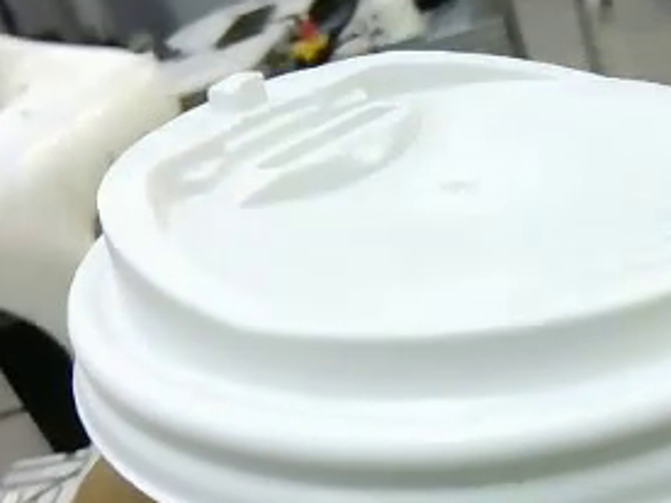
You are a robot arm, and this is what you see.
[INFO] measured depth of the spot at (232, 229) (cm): 8.3
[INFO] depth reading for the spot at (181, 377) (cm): 7.2
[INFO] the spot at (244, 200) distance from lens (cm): 8.9
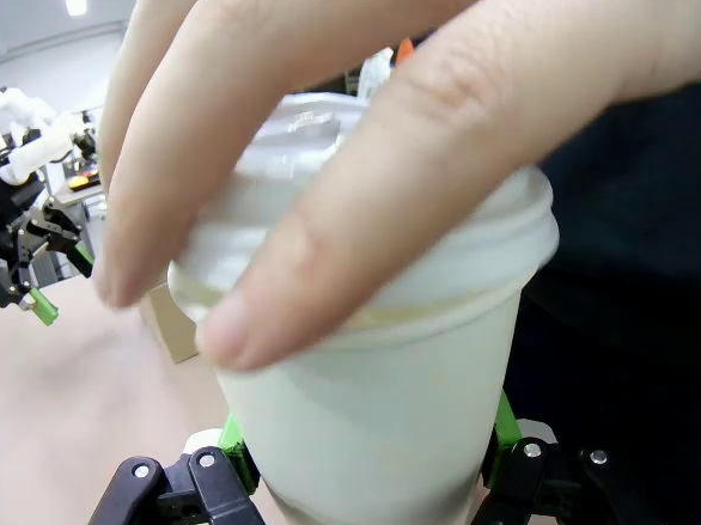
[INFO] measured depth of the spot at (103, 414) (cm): 36.1
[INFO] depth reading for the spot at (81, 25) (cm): 439.0
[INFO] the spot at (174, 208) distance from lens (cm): 6.8
